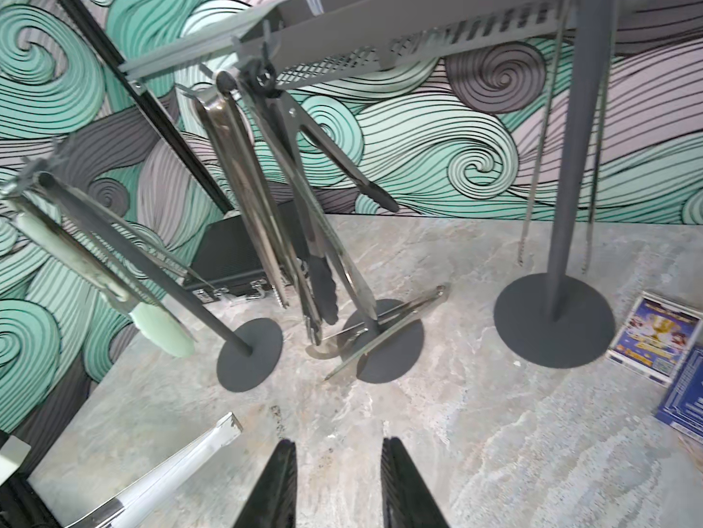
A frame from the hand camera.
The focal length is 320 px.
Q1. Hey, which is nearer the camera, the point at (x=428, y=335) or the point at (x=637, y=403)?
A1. point at (x=637, y=403)

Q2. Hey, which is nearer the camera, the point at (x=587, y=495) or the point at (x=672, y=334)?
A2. point at (x=587, y=495)

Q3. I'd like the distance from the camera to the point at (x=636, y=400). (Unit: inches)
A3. 15.3

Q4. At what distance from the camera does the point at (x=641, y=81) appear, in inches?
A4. 16.1

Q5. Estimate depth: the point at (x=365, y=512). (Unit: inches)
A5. 15.4

